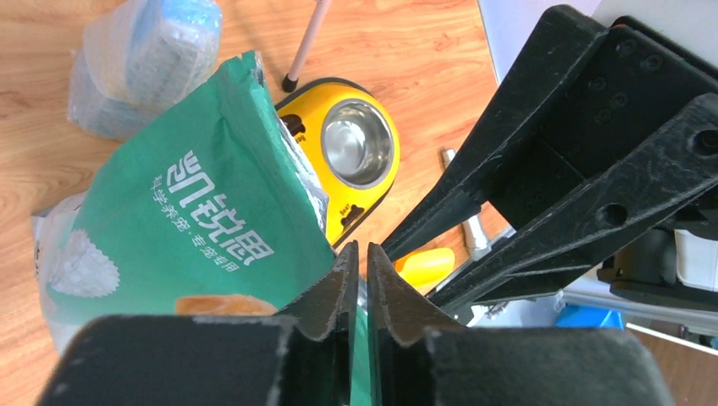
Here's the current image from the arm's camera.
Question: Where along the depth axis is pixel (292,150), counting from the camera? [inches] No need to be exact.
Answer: 5

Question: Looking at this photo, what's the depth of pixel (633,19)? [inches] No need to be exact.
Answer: 5

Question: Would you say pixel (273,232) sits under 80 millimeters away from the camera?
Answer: No

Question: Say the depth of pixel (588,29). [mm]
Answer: 125

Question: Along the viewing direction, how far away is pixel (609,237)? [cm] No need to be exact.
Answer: 15

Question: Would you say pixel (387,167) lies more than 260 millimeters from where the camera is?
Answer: Yes

